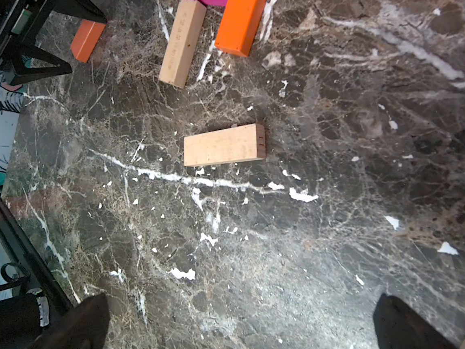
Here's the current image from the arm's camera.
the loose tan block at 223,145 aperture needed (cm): 2.6
